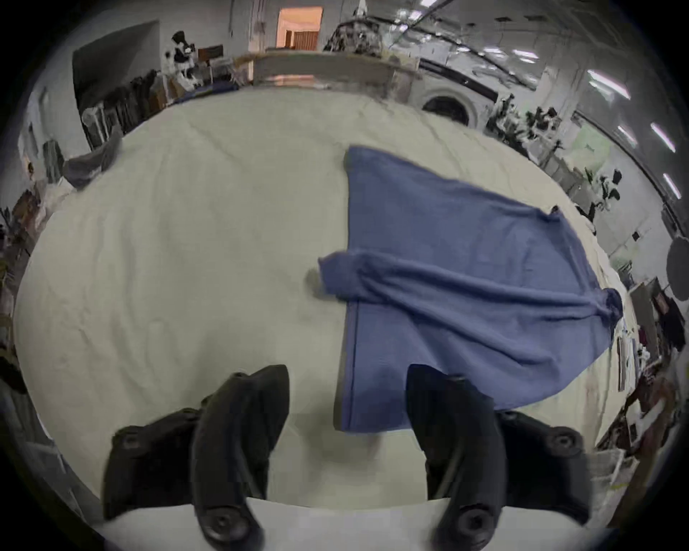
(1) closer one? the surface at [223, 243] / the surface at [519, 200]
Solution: the surface at [223, 243]
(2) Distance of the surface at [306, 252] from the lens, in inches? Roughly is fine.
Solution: about 7 inches
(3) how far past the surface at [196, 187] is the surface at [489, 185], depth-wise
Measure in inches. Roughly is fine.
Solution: about 5 inches
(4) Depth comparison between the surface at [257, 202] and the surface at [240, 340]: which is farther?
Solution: the surface at [257, 202]
